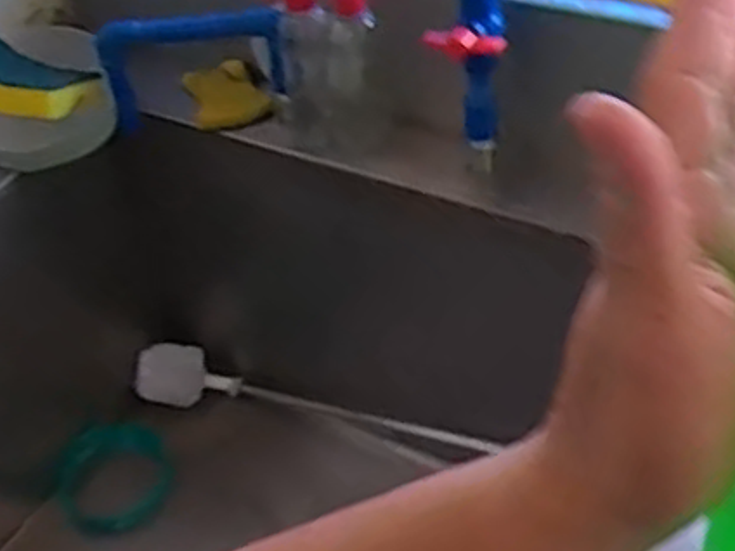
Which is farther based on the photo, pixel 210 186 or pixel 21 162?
pixel 210 186

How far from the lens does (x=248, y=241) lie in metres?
1.22

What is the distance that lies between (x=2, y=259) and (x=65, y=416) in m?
0.21

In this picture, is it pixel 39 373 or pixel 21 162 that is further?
pixel 39 373

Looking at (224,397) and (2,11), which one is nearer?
(2,11)

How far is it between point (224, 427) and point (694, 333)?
103.1 cm

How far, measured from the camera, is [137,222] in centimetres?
113.5

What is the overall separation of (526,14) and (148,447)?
0.65 m

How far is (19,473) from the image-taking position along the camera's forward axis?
1.18m

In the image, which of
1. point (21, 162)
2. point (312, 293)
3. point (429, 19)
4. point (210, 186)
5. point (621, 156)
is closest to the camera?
point (621, 156)

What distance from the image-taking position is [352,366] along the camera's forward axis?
134.7 centimetres

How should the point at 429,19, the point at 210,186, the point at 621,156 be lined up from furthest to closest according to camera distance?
1. the point at 210,186
2. the point at 429,19
3. the point at 621,156

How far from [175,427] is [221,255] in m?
0.21

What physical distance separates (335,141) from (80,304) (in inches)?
14.04

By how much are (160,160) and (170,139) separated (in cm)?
2.6

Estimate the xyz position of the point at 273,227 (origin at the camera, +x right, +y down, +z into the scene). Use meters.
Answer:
(-0.106, -0.054, 1.222)

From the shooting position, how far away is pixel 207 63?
3.526 ft

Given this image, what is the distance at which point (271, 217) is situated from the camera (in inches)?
47.67

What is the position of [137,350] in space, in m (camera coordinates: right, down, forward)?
(-0.264, 0.087, 1.248)

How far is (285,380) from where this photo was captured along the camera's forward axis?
1.34 metres

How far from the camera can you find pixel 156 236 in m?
1.16

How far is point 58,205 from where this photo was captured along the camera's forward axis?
1.07m

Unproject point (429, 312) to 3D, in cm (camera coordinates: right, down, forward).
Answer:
(7.5, 4.5, 132.9)
